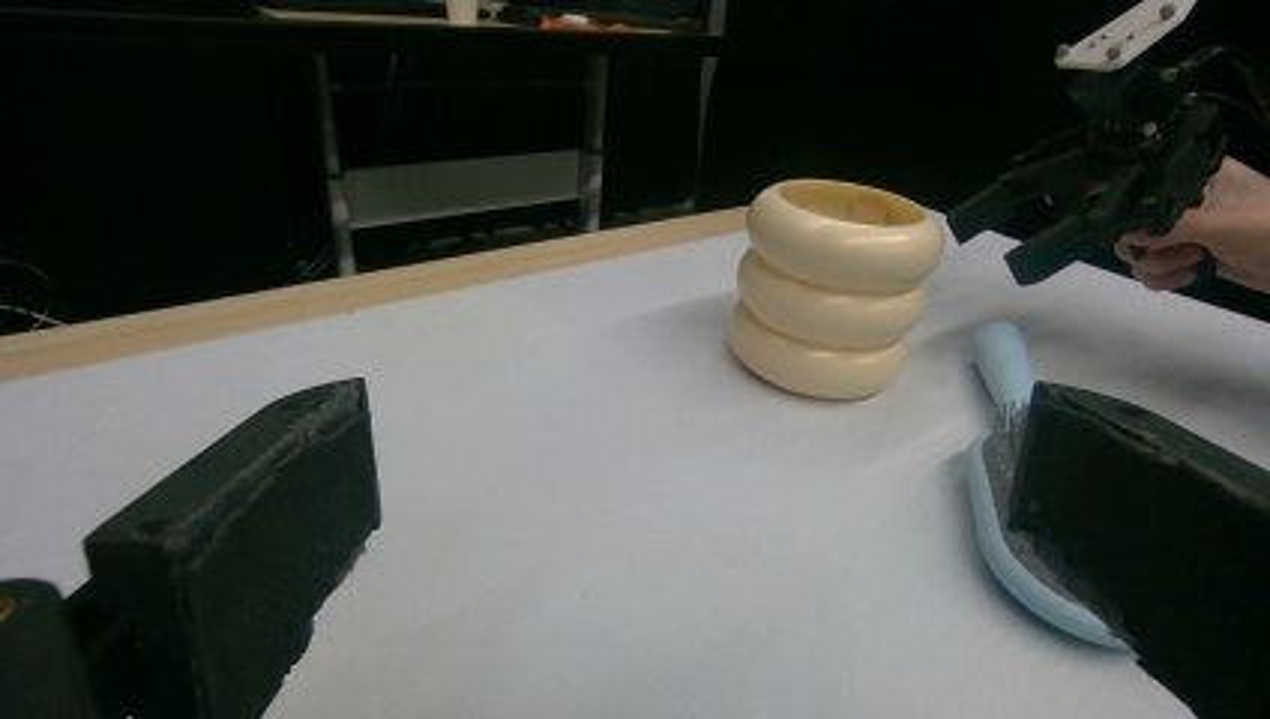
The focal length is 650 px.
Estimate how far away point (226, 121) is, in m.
1.200
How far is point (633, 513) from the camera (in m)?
0.274
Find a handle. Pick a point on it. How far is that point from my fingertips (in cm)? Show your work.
Where the fingertips would meet: pixel (690, 402), depth ≈ 11.4 cm
Handle: pixel (998, 343), depth ≈ 38.7 cm
Forward = object depth - fingertip depth = 38.7 - 11.4 = 27.3 cm
Right of the fingertips ≈ 20.8 cm
Down from the fingertips ≈ -1.7 cm
Straight-line distance = √(forward² + right² + down²) = √(27.3² + 20.8² + (-1.7)²) = 34.4 cm
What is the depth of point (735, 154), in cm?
166.0
